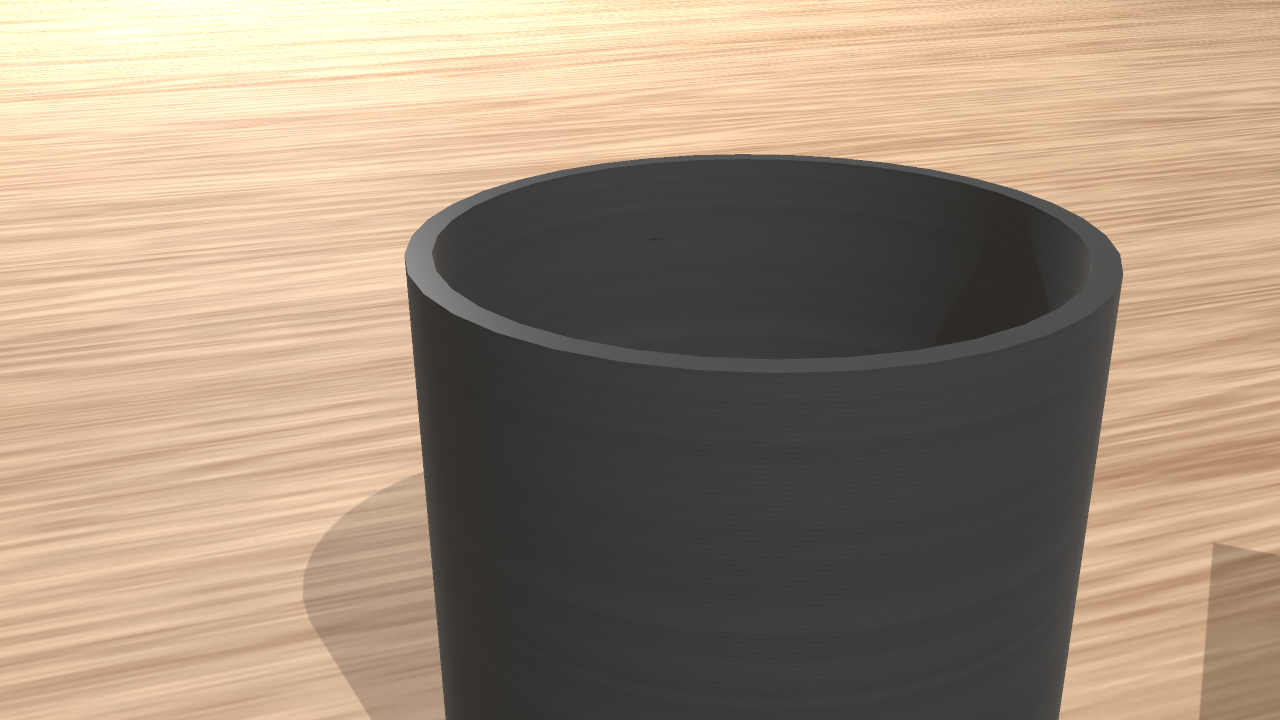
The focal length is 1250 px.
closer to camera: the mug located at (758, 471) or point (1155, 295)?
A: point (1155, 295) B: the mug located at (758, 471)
B
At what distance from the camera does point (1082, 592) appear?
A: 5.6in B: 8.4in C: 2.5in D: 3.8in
B
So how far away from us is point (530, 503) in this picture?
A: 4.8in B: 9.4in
A
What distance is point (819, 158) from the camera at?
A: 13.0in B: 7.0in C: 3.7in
B
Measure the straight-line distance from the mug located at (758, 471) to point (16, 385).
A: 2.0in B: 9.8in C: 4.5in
B
